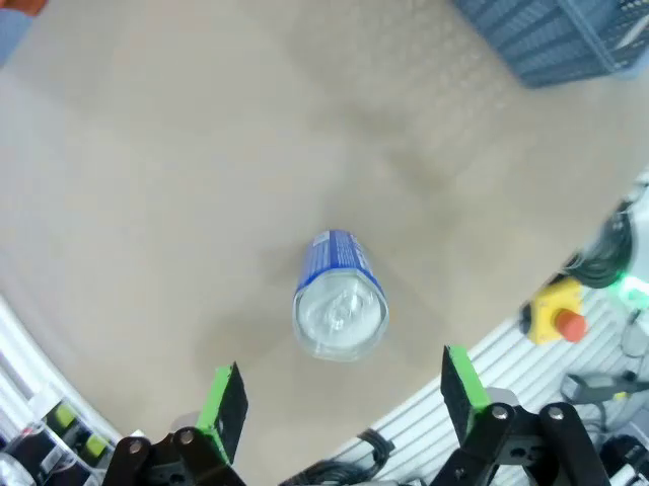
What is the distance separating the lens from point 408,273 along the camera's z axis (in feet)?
1.06

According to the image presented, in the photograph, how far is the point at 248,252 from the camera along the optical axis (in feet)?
1.04

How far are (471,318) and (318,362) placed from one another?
0.15m

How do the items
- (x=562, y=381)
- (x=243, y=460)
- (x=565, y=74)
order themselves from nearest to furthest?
(x=565, y=74) < (x=243, y=460) < (x=562, y=381)

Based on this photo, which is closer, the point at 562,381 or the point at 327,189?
the point at 327,189

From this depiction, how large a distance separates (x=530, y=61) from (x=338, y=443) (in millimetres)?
415

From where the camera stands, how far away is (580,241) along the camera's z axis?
0.32 m

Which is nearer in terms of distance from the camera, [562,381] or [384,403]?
[384,403]

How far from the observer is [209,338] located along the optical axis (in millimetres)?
337

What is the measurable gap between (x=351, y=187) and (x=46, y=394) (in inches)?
17.67

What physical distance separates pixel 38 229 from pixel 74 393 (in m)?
0.20

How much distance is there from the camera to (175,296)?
32.8 centimetres

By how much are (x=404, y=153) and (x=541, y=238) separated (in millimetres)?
160

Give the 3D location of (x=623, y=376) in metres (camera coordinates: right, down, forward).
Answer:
(0.545, 0.234, 0.486)

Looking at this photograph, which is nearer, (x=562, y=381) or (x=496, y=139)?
(x=496, y=139)

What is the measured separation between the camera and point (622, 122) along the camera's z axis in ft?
0.94

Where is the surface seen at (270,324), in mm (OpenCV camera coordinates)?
(-51, 70, 333)

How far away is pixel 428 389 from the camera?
50.5 centimetres

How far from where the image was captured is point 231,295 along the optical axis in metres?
0.33

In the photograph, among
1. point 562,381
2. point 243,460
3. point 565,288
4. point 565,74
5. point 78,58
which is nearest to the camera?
point 565,74

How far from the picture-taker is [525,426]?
3.43 inches

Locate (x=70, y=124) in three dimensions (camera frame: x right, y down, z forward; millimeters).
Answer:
(-252, -123, 289)

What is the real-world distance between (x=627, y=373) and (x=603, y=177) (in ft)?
1.47
